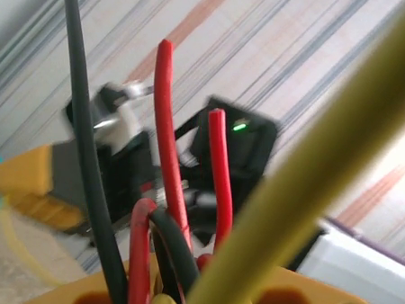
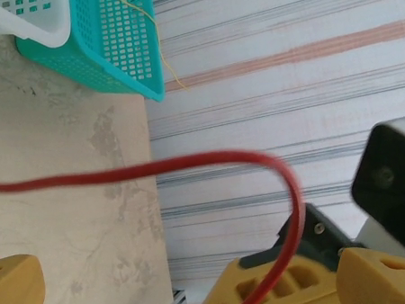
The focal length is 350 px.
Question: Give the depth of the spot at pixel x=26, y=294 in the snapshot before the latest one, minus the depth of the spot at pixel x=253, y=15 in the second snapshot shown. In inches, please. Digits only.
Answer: -10.7

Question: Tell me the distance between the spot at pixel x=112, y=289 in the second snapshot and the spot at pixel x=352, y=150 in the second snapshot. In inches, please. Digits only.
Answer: 21.2

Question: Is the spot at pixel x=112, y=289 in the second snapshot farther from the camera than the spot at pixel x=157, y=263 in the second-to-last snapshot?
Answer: Yes.

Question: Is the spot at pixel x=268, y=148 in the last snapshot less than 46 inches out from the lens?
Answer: Yes.

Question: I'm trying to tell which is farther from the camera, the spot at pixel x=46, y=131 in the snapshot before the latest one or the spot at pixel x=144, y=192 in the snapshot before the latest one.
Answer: spot at pixel x=46, y=131 in the snapshot before the latest one

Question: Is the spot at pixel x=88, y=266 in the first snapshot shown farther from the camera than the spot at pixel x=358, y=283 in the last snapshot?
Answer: Yes.

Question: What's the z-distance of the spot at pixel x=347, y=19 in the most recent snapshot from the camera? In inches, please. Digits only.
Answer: 29.8

